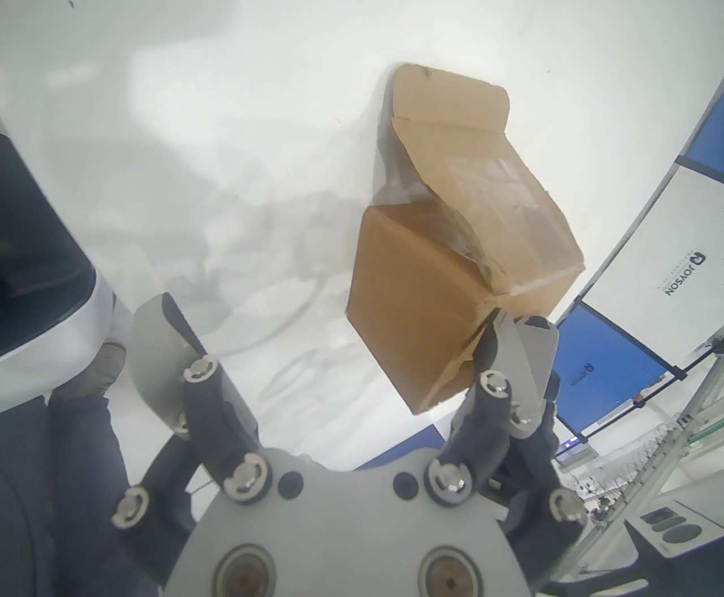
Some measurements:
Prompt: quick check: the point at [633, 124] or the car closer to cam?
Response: I can't tell, because I don't see any car.

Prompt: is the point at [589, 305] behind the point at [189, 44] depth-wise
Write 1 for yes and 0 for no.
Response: 1

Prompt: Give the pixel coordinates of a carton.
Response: [452, 255]

